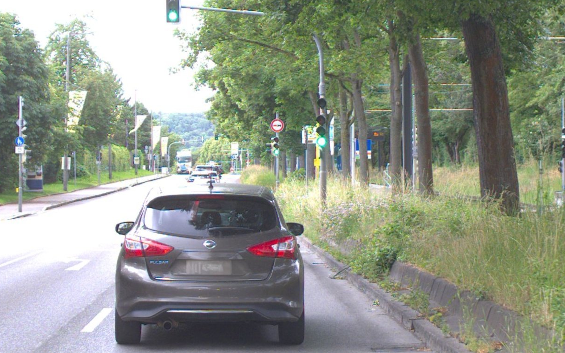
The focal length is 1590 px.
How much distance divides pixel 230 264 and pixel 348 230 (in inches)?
765

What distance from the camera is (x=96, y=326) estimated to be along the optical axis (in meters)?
16.7

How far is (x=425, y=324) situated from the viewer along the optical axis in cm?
1622

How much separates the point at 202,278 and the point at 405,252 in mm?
9295

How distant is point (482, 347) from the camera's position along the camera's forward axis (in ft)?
43.2

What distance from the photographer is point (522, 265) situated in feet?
46.6

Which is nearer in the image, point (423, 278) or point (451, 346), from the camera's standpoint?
point (451, 346)

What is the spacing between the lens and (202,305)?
13.8 m

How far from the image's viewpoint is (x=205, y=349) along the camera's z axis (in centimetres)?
1462

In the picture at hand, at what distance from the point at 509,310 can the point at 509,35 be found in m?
12.9

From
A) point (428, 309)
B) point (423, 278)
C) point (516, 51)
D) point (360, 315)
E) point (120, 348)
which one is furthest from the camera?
point (516, 51)

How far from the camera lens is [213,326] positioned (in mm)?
13895

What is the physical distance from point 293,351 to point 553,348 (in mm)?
4486

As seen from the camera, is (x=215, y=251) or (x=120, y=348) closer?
(x=215, y=251)

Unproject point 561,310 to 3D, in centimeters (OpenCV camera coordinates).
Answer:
(220, 105, 1263)

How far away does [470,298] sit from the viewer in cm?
1615

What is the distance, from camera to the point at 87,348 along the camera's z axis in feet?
48.1

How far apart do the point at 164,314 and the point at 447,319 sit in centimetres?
315

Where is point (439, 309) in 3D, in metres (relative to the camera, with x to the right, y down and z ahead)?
(1.60, 1.34, 16.26)

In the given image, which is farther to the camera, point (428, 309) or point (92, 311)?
point (92, 311)

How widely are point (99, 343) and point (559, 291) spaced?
4659mm

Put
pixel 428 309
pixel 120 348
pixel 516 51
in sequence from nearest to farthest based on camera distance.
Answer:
1. pixel 120 348
2. pixel 428 309
3. pixel 516 51

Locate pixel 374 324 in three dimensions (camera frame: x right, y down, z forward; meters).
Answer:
(1.00, 1.61, 17.43)
